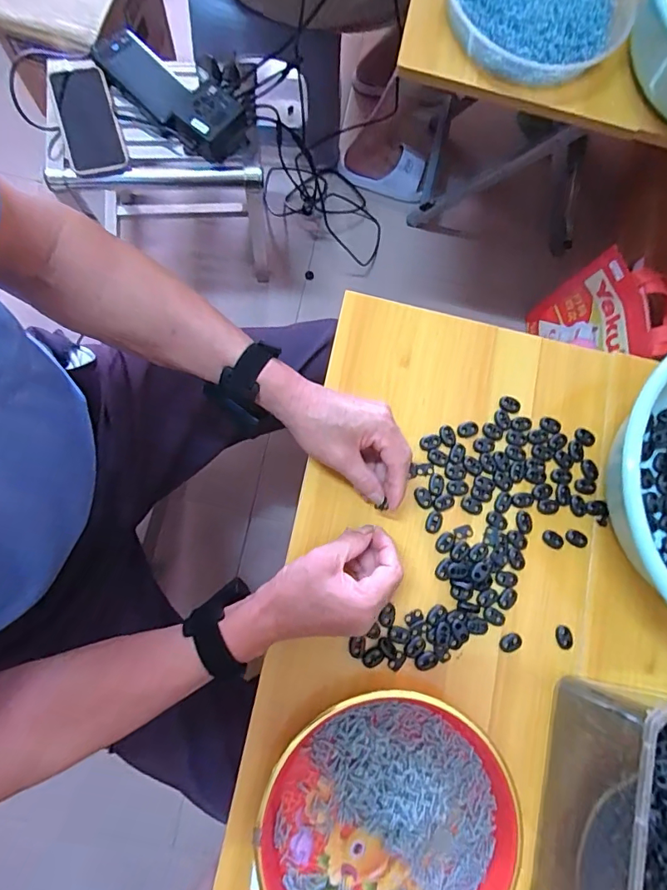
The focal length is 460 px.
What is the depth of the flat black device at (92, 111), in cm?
65.3
